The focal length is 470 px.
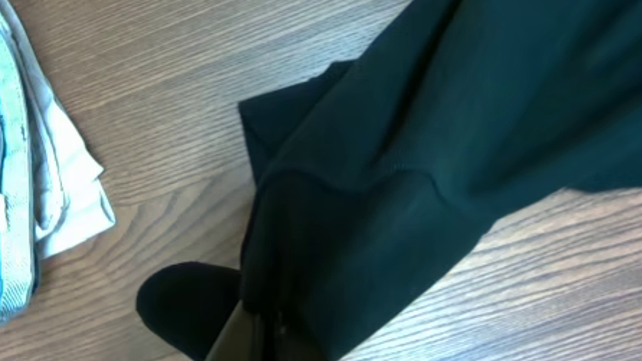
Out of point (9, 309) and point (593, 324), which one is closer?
point (9, 309)

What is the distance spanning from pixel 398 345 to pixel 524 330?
0.323 ft

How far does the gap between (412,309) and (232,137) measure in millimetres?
198

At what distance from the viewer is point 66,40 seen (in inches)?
14.60

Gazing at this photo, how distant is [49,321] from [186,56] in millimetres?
246

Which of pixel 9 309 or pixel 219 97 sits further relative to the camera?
pixel 219 97

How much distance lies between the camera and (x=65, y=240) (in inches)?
13.97

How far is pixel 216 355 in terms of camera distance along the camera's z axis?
0.07 metres

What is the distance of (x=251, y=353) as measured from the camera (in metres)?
0.07

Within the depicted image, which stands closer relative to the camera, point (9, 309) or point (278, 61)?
point (9, 309)

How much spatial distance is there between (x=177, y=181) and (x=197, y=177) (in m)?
0.02

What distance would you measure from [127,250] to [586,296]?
1.195ft

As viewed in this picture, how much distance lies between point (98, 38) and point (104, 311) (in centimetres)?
22.8

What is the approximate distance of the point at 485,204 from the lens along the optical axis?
37.0 centimetres

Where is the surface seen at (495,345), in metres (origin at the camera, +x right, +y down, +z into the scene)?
(0.134, 0.128, 0.385)

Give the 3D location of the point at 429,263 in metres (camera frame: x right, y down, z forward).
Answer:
(0.080, 0.062, 0.364)

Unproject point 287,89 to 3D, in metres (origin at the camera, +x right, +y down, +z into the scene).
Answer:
(-0.028, -0.073, 0.375)

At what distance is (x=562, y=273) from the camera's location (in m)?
0.39

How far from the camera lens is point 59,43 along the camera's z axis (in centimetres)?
37.1

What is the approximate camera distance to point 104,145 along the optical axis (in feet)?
1.22

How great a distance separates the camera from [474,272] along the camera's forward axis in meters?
0.39
